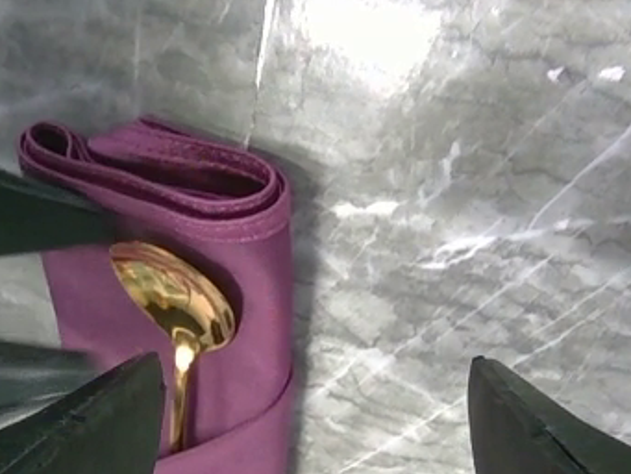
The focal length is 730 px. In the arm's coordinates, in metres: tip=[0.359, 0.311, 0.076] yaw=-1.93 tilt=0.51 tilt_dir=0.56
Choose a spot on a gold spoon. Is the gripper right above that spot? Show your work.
Gold spoon: pixel (173, 293)
Going straight down, the gripper lands at: (409, 245)
Gap right in the picture ≈ -0.061 m
Gap up in the picture ≈ -0.017 m
Picture right, in the arm's axes = (cos(yaw), sin(yaw)) = (cos(-1.93), sin(-1.93)) = (-0.352, -0.936)
Picture up, in the arm's axes = (-sin(yaw), cos(yaw)) = (0.936, -0.352)
Move = gap right × picture right + gap up × picture up = -0.061 × (-0.352, -0.936) + (-0.017) × (0.936, -0.352) = (0.006, 0.063) m
Target = tip + move = (0.359, 0.311) + (0.006, 0.063) = (0.365, 0.374) m
Distance to move = √(0.006² + 0.063²) = 0.063 m
Lined up (within 0.02 m)? 0.063 ≥ 0.02, so no
